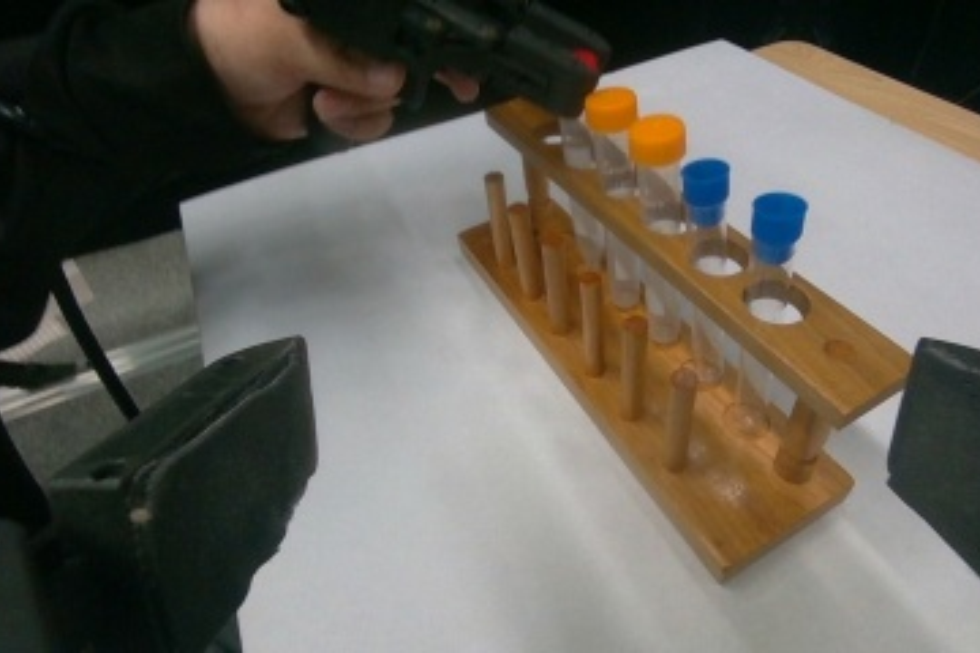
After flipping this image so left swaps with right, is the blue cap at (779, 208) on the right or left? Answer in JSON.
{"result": "left"}

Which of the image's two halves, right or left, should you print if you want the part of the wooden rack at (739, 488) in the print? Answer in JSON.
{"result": "right"}

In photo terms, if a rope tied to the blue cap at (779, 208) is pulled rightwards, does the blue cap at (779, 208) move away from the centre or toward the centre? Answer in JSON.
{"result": "away from the centre"}

